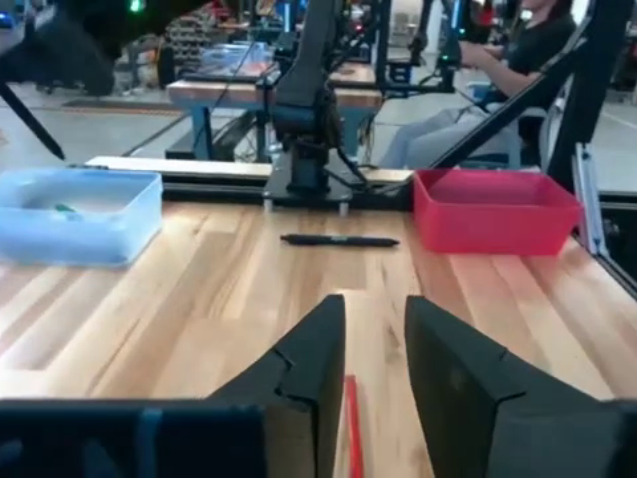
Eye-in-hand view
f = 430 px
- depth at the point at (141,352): 365 mm.
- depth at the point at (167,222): 584 mm.
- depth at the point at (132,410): 35 mm.
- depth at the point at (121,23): 332 mm.
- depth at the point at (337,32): 535 mm.
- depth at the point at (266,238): 546 mm.
